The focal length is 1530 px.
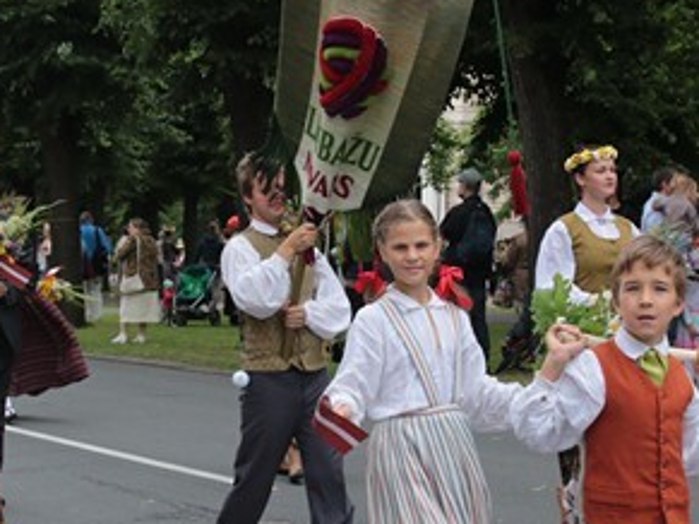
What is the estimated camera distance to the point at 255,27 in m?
22.9

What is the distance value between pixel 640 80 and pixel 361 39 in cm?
2409

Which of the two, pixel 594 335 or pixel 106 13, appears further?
pixel 106 13

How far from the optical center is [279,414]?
7.24m

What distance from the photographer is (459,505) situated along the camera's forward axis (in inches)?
195

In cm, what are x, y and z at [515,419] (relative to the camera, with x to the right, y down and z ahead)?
(47, 45, 438)

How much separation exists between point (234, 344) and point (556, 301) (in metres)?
19.7

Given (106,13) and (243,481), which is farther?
(106,13)

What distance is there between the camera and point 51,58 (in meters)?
29.0

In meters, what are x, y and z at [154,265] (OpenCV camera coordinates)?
(-3.26, 0.06, 25.57)

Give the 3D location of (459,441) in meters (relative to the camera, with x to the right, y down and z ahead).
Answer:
(0.36, 0.58, 4.99)

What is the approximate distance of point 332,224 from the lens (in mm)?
7009

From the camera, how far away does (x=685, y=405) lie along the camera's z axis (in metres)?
4.26

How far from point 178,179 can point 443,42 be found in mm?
47284

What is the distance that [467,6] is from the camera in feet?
19.5

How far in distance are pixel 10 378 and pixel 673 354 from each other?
7.19 m

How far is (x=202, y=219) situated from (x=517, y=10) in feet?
154

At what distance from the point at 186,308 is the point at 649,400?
2804 centimetres

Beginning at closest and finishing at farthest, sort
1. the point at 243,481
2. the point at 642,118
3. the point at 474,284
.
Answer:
the point at 243,481 → the point at 474,284 → the point at 642,118

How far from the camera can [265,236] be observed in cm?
714

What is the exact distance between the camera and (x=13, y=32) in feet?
95.7

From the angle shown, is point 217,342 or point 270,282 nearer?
point 270,282

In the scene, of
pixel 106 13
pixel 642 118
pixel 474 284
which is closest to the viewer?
pixel 474 284
